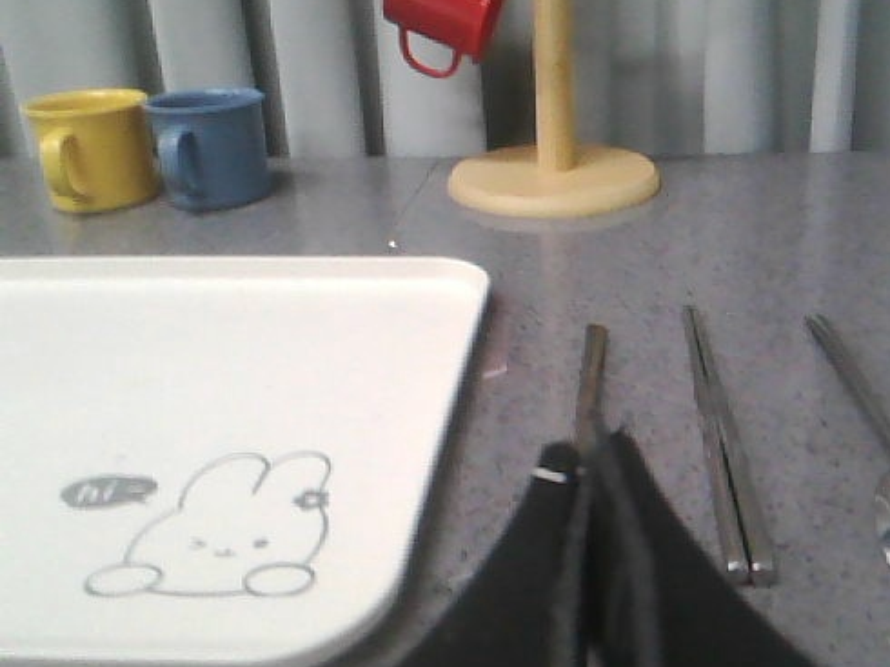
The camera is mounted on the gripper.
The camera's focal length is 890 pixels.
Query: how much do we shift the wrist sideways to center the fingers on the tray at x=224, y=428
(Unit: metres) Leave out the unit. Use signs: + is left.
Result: 0.137
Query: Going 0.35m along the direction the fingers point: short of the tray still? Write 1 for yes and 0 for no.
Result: 0
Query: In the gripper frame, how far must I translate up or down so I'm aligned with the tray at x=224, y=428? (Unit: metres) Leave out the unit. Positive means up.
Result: -0.107
